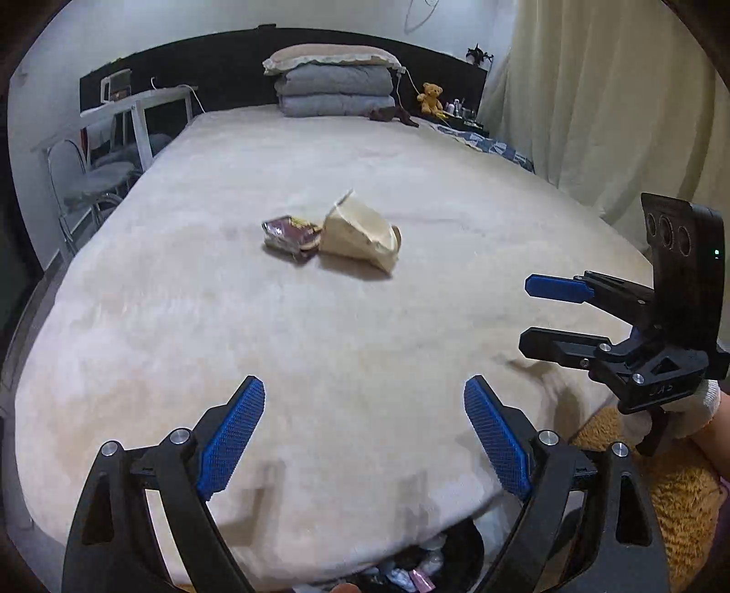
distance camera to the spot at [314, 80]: 40.6 inches.
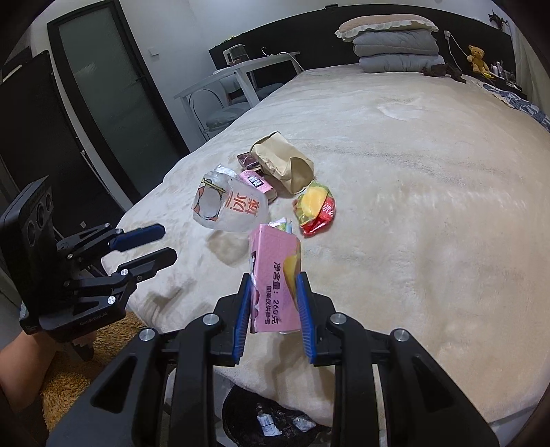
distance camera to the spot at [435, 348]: 4.5 inches.
